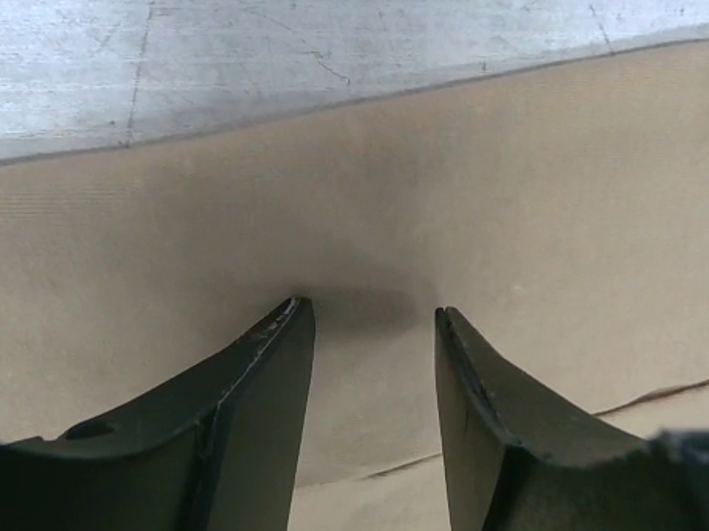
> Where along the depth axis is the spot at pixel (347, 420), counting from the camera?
178 millimeters
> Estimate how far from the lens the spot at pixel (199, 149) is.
131 millimeters
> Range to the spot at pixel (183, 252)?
141 millimeters
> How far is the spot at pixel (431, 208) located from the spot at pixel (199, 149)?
56 millimeters
